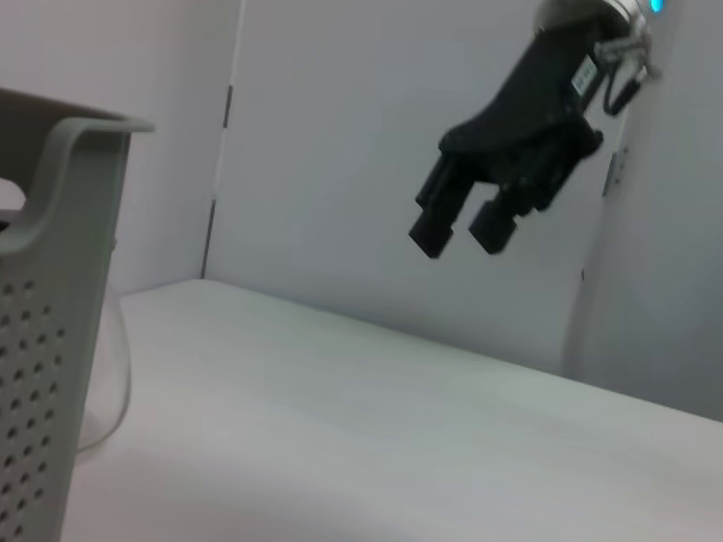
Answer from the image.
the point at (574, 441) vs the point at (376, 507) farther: point at (574, 441)
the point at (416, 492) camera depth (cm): 51.3
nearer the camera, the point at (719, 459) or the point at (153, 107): point at (719, 459)
